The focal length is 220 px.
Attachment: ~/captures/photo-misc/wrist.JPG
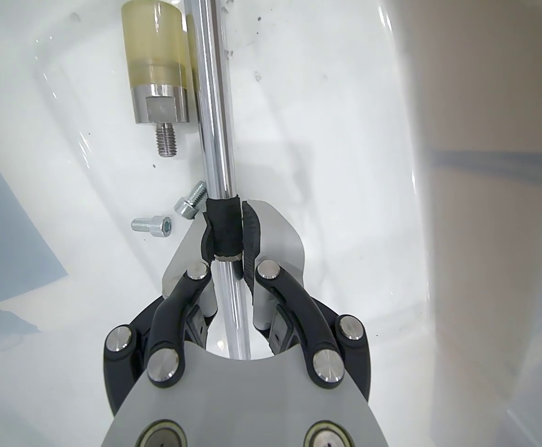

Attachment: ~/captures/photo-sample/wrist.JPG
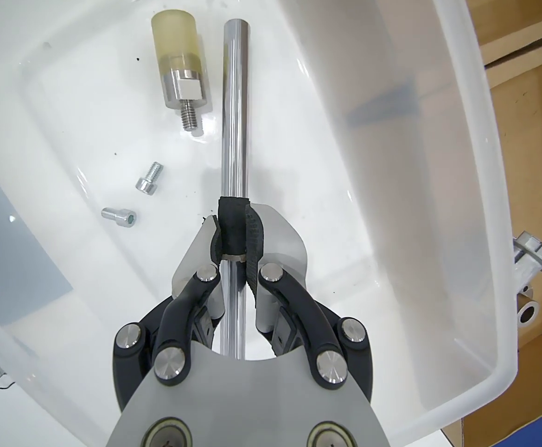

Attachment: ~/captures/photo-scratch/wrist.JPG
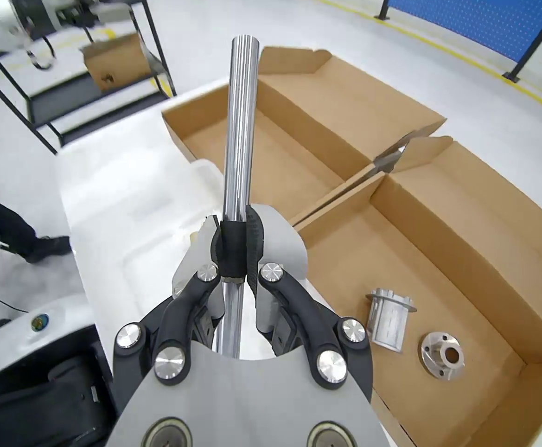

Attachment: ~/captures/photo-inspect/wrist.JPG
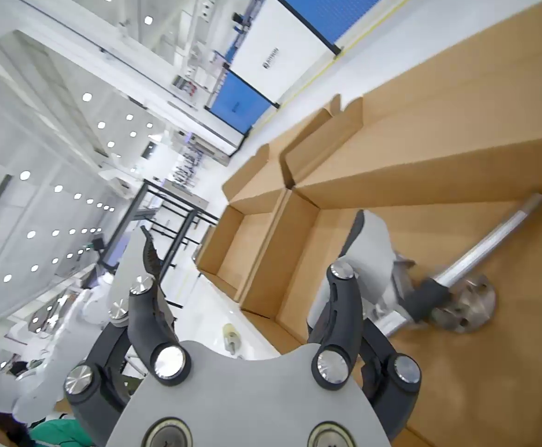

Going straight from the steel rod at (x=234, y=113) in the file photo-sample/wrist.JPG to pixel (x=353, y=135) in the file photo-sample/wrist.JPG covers 0.081 metres.
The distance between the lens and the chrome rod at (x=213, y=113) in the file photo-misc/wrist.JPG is 0.096 metres.
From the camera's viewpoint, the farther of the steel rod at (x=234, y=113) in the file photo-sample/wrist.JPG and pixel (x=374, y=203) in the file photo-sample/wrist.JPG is pixel (x=374, y=203) in the file photo-sample/wrist.JPG.
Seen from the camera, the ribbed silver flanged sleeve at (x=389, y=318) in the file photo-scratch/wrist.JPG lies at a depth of 0.275 metres.
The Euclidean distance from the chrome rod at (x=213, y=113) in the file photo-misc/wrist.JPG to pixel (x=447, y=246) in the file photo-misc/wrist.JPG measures 0.150 metres.
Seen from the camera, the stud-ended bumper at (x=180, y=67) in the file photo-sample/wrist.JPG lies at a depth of 0.118 metres.
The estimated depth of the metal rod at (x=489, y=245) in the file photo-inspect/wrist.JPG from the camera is 0.179 metres.
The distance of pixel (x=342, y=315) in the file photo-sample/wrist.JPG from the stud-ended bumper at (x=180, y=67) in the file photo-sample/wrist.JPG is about 0.224 metres.
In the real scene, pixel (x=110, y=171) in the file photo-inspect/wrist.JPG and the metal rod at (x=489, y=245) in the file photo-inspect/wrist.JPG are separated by 5.935 metres, point to point.
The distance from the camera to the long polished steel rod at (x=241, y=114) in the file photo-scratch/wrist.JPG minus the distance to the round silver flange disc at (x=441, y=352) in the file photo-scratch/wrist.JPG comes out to -0.147 metres.
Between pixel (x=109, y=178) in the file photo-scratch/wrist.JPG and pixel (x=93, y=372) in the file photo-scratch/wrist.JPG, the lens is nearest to pixel (x=109, y=178) in the file photo-scratch/wrist.JPG.
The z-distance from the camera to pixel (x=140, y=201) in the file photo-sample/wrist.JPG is 0.156 metres.
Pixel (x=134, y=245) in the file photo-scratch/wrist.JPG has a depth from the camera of 0.344 metres.
